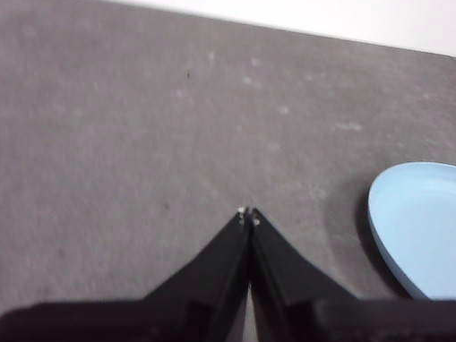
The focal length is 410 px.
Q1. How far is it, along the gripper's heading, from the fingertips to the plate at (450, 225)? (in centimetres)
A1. 18.9 centimetres.

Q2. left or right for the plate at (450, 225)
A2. Right.

